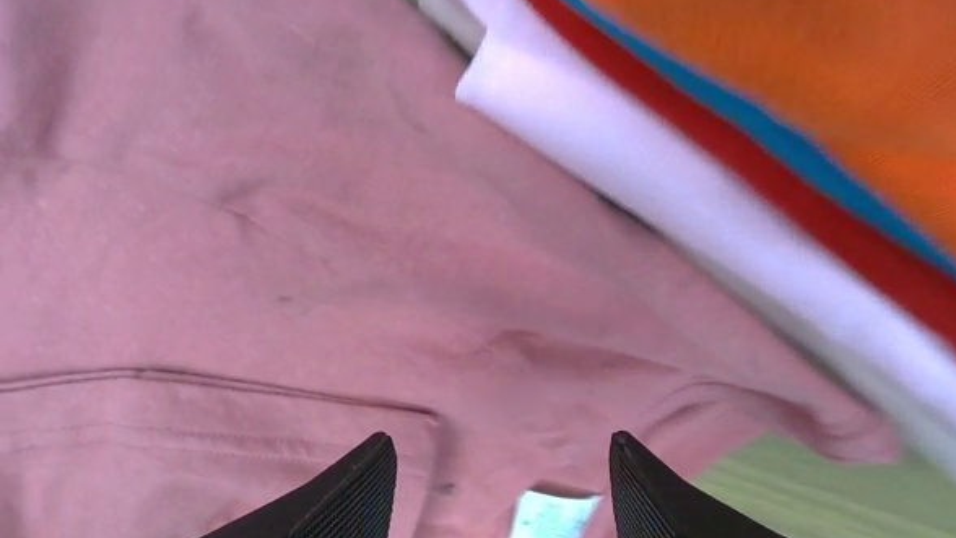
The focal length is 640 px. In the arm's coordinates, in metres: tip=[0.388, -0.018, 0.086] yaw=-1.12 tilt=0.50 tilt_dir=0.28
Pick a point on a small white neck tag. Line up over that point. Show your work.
Small white neck tag: at (550, 522)
Going straight down, the gripper lands at: (487, 355)
Gap right in the picture ≈ 0.022 m
Gap up in the picture ≈ -0.069 m
Picture right, in the arm's axes = (cos(yaw), sin(yaw)) = (cos(-1.12), sin(-1.12)) = (0.436, -0.900)
Picture up, in the arm's axes = (-sin(yaw), cos(yaw)) = (0.900, 0.436)
Move = gap right · picture right + gap up · picture up = 0.022 · (0.436, -0.900) + (-0.069) · (0.900, 0.436) = (-0.053, -0.050) m
New position = tip + move = (0.388, -0.018) + (-0.053, -0.050) = (0.335, -0.068) m
Length of the move = √((-0.053)² + (-0.050)²) = 0.073 m
Lined up before the move (within 0.02 m)? 0.073 ≥ 0.02, so no
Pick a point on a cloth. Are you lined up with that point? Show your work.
Cloth: at (277, 254)
Going straight down, the gripper lands at: (487, 355)
Gap right in the picture ≈ -0.061 m
Gap up in the picture ≈ 0.034 m
Picture right, in the arm's axes = (cos(yaw), sin(yaw)) = (cos(-1.12), sin(-1.12)) = (0.436, -0.900)
Picture up, in the arm's axes = (-sin(yaw), cos(yaw)) = (0.900, 0.436)
Move = gap right · picture right + gap up · picture up = -0.061 · (0.436, -0.900) + 0.034 · (0.900, 0.436) = (0.004, 0.070) m
New position = tip + move = (0.388, -0.018) + (0.004, 0.070) = (0.392, 0.052) m
Length of the move = √(0.004² + 0.070²) = 0.070 m
Lined up (within 0.02 m)? 0.070 ≥ 0.02, so no
